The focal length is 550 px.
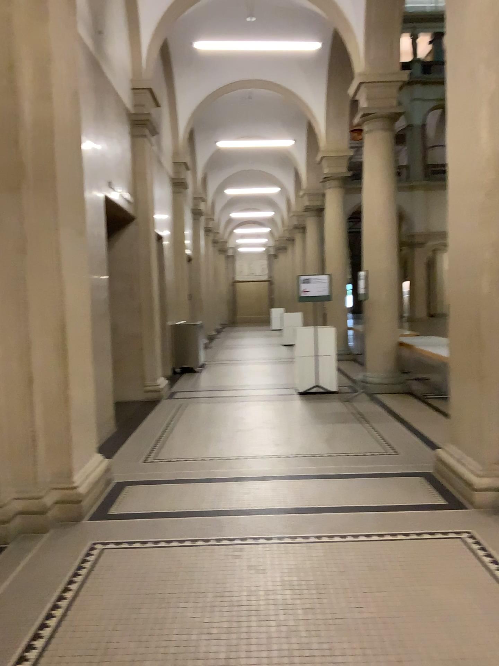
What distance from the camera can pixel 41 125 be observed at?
12.4ft

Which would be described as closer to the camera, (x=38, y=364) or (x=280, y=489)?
(x=38, y=364)

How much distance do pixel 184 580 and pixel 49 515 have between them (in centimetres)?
125

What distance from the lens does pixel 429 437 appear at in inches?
191

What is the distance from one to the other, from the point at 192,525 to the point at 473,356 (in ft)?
7.50

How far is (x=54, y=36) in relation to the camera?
3764 millimetres

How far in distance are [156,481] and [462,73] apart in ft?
12.5

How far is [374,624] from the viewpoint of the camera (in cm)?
251

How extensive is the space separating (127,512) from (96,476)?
0.56 metres

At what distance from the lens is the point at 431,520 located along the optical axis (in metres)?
3.60

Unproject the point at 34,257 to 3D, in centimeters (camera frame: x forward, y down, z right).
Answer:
(374, -50, -146)

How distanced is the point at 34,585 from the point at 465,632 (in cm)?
215

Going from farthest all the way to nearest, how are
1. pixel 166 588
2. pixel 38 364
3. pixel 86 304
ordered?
pixel 86 304
pixel 38 364
pixel 166 588

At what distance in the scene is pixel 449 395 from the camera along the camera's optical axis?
4.35 m

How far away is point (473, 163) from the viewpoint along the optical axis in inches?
151

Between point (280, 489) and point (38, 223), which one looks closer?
point (38, 223)

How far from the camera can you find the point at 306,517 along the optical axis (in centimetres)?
369

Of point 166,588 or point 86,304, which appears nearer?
point 166,588

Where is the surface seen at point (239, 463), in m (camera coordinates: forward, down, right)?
(4.89, 1.16, -0.10)

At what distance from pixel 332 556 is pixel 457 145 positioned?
284 cm

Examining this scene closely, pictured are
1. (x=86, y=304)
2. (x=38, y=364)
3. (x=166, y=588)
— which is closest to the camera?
(x=166, y=588)

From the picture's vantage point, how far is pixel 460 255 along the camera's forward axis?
13.1 feet

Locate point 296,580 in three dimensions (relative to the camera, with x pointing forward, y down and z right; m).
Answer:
(2.90, 1.30, 0.24)
